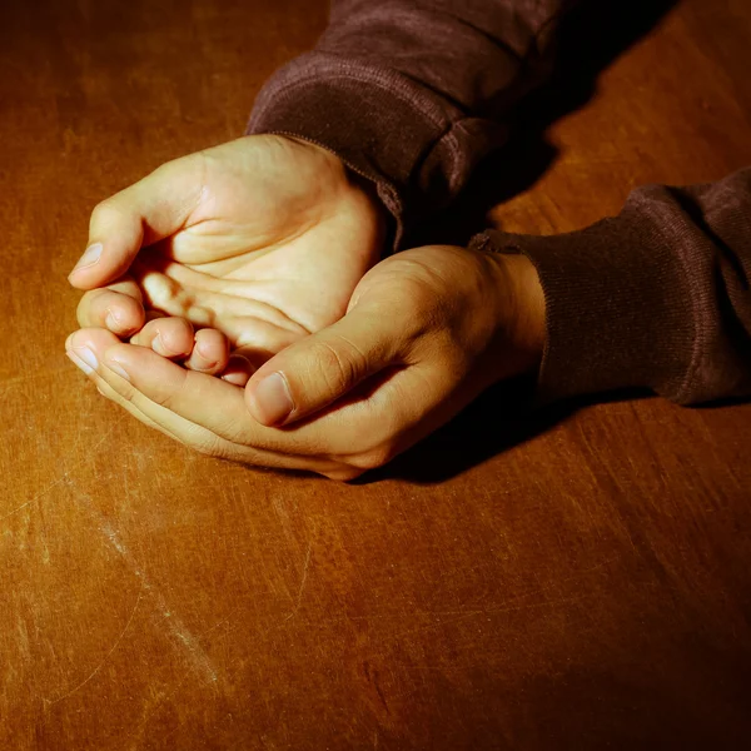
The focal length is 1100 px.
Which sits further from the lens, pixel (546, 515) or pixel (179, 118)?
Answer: pixel (179, 118)
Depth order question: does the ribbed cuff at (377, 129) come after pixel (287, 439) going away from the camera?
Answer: yes
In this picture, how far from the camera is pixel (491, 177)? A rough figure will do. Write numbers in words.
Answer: four hundred seventy-two millimetres
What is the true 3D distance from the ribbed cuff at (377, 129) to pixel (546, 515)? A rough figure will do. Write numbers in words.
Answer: one hundred sixty-five millimetres
